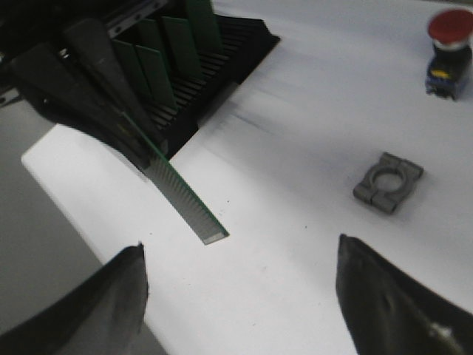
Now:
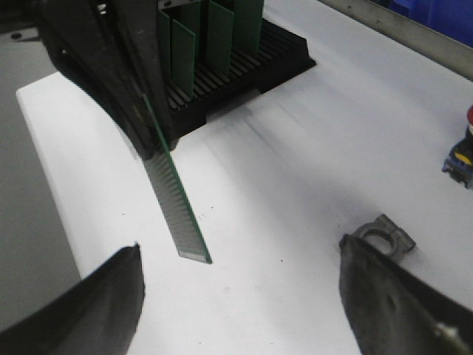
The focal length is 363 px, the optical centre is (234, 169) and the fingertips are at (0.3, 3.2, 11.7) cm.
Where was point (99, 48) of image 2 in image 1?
[72, 86]
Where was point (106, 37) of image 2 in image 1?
[75, 75]
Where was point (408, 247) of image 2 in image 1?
[417, 174]
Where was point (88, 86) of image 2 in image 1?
[75, 122]
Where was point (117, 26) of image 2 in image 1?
[80, 62]
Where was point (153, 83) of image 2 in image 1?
[127, 99]
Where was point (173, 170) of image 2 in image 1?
[174, 172]
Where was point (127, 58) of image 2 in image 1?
[99, 87]
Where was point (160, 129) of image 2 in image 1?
[146, 137]
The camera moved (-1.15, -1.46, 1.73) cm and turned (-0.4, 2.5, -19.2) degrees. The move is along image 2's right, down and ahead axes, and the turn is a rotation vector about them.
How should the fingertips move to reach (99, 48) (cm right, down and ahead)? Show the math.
Match in image 1: (72, 86)
Lens distortion: small
Corrected for the turn = (72, 86) rotated by (0.4, -2.5, 19.2) degrees = (90, 29)
Disparity in y = 29 - 48 = -19 px
Pixels from centre = 29 - 169 = -140 px
Depth = (focal length * move down - pixels from centre * move ahead) / disparity = (363 * (-1.46) - (-140) * 1.73) / (-19) = (-529.98 - (-242.2)) / (-19) = -287.78 / (-19) = 15.1 cm
Right of the camera = (x - centre x) * depth / focal length = (99 - 234) * 15.1 / 363 = -5.6 cm
Down from the camera = (y - centre y) * depth / focal length = (48 - 169) * 15.1 / 363 = -5.0 cm
From the fingertips = (right, down, depth) - fingertips = (-5.6, -5.0, 15.1) - (0.3, 3.2, 11.7) = (-5.9, -8.2, 3.4) cm
If I closed now, would that point be between the fingertips? no
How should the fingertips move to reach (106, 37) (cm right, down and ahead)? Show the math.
Match in image 1: (75, 75)
Lens distortion: small
Corrected for the turn = (75, 75) rotated by (0.4, -2.5, 19.2) degrees = (97, 20)
Disparity in y = 20 - 37 = -17 px
Pixels from centre = 20 - 169 = -149 px
Depth = (focal length * move down - pixels from centre * move ahead) / disparity = (363 * (-1.46) - (-149) * 1.73) / (-17) = (-529.98 - (-257.77)) / (-17) = -272.21 / (-17) = 16.0 cm
Right of the camera = (x - centre x) * depth / focal length = (106 - 234) * 16.0 / 363 = -5.6 cm
Down from the camera = (y - centre y) * depth / focal length = (37 - 169) * 16.0 / 363 = -5.8 cm
From the fingertips = (right, down, depth) - fingertips = (-5.6, -5.8, 16.0) - (0.3, 3.2, 11.7) = (-5.9, -9.0, 4.3) cm
If I closed now, would that point be between the fingertips? no
